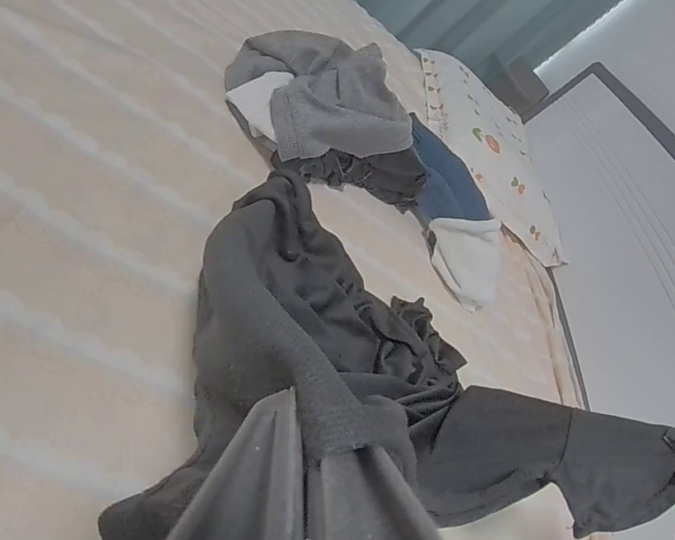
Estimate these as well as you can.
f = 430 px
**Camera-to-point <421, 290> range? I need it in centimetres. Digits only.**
58.0

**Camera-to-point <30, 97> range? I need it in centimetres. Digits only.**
27.6

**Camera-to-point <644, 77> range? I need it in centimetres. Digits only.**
104.4

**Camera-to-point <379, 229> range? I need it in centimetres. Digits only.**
58.1

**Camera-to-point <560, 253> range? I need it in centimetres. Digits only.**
97.4

